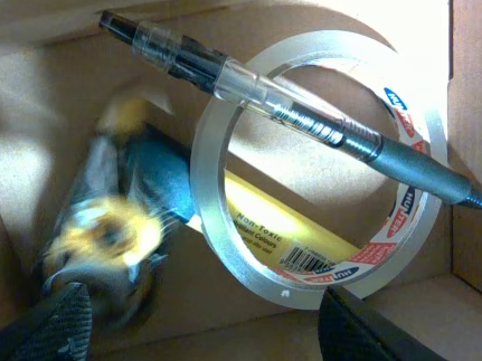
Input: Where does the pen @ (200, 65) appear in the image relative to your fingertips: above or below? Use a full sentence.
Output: The pen @ (200, 65) appears above the fingertips in the image.
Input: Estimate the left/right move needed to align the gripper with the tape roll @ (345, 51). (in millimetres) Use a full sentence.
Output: The left-right offset of the tape roll @ (345, 51) with respect to the end effector is 47 mm to the right.
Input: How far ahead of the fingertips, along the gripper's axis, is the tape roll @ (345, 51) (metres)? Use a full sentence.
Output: Measured along the approach axis, the fingertips are short of the tape roll @ (345, 51) by 0.053 m.
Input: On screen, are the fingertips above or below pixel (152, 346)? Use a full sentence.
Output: In the picture, the fingertips are above pixel (152, 346).
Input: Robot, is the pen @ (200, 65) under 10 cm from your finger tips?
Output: yes
